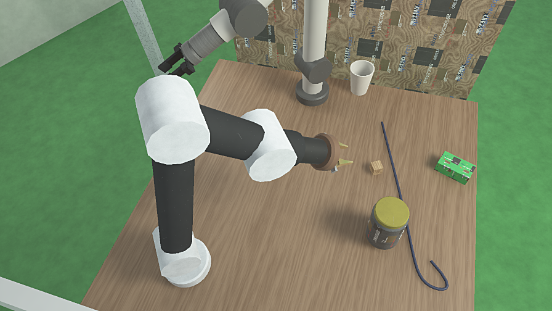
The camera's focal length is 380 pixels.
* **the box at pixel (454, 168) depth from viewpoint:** 100.6 cm
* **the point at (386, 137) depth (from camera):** 111.3 cm
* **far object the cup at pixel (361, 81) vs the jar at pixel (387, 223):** The cup
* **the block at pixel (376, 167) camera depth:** 103.2 cm
